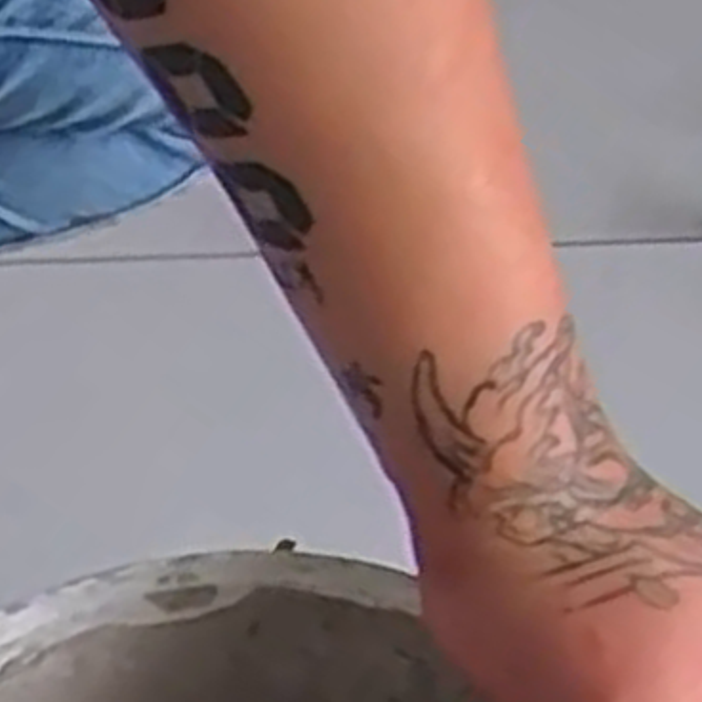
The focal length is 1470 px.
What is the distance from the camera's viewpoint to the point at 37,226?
482mm

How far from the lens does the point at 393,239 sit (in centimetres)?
28.3

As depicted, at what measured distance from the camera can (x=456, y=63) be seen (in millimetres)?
274

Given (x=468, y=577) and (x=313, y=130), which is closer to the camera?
(x=313, y=130)

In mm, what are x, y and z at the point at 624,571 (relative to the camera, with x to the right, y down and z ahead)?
(57, 46, 302)

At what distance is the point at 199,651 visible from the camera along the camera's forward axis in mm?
384

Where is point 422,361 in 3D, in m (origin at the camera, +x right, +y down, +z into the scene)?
(0.014, 0.002, 0.296)

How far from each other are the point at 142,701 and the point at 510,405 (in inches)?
6.02

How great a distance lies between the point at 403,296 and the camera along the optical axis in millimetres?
288

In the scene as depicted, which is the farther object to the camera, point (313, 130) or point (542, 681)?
point (542, 681)

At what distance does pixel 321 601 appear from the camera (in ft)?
1.20

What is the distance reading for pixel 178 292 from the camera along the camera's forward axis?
0.74 metres

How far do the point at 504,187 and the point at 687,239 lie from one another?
460mm

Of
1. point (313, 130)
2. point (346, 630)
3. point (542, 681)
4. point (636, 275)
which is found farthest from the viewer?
point (636, 275)

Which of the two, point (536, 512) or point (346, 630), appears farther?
point (346, 630)

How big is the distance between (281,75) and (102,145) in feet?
0.67

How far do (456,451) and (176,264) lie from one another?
45.8 centimetres

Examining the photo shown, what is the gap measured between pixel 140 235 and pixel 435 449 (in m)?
0.47

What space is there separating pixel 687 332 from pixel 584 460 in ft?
1.35

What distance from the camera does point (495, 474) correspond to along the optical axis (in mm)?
303

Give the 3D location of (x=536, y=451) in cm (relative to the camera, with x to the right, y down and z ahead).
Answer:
(3.9, 2.1, 30.4)

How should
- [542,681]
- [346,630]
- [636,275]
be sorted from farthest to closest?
1. [636,275]
2. [346,630]
3. [542,681]

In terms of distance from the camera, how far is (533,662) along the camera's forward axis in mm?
303
